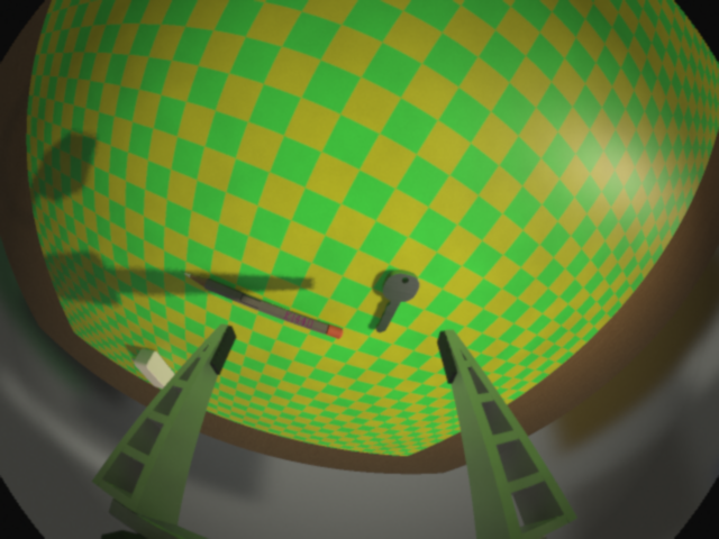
What's the camera's distance to the surface at 397,209? Measure in metres. A rough figure will do. Just the number. Answer: 0.12
Taking the pencil at 267,307 as the reference, how far behind it is the plug at 153,367 in depth? Measure in metres. A rough figure will do. Just the number. Answer: 0.04
The plug at 153,367 and the pencil at 267,307: distance? Measure in metres. A rough figure will do. Just the number. Answer: 0.17
How much extra distance from the camera does the surface at 306,367 have compared with the surface at 324,316? Measure in metres. A rough figure will do. Just the number. Answer: 0.03
Report the depth value at the key at 397,294. Measure in metres. A rough figure will do. Just the number. Answer: 0.14
